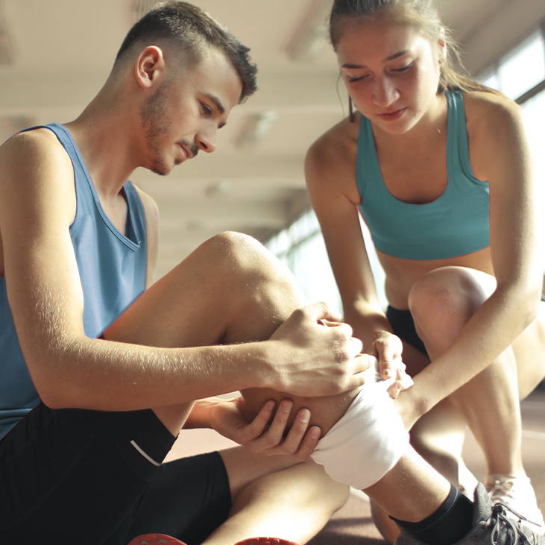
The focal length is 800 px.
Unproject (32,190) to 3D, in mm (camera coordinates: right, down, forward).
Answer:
(-394, -135, 1298)

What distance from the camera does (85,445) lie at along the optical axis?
1.20 metres

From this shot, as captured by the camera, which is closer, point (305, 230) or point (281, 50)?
point (281, 50)

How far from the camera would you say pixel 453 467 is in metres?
1.87

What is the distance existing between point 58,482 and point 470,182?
127 centimetres

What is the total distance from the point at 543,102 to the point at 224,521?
9165mm

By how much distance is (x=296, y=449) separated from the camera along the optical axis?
1.30 metres

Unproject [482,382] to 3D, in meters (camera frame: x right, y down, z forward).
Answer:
(0.44, 0.23, 1.71)

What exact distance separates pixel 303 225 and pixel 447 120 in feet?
57.8

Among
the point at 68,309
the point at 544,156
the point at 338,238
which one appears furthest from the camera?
the point at 544,156

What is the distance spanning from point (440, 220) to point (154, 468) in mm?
1143

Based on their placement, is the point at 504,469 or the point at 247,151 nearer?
the point at 504,469

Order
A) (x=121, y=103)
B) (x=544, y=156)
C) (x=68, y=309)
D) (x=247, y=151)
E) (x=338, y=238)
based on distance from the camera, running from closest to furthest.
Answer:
(x=68, y=309) < (x=121, y=103) < (x=338, y=238) < (x=544, y=156) < (x=247, y=151)

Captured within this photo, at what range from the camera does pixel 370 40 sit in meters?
1.83

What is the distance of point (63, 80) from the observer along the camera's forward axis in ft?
36.6

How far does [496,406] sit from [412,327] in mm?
519

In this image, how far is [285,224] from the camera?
20.0 m

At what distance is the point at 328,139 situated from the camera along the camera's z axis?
85.3 inches

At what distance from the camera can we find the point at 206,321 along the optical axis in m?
1.30

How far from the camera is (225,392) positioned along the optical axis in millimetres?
1213

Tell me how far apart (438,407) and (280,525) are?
0.63m

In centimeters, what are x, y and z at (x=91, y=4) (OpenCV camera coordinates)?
(-212, -313, 937)

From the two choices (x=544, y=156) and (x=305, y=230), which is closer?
(x=544, y=156)
